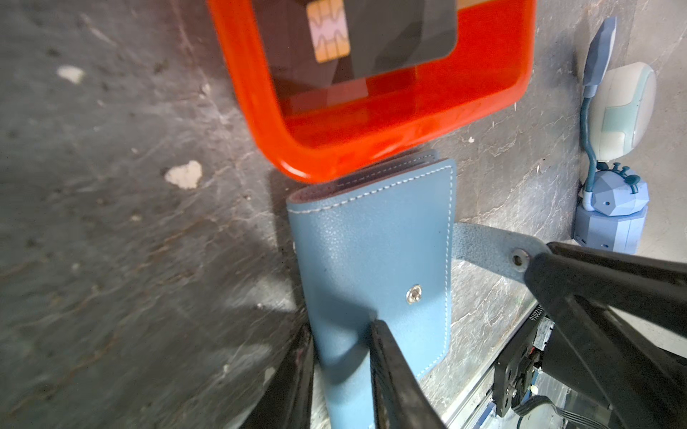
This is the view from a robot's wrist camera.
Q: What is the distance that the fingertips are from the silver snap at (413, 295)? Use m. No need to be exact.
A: About 0.04 metres
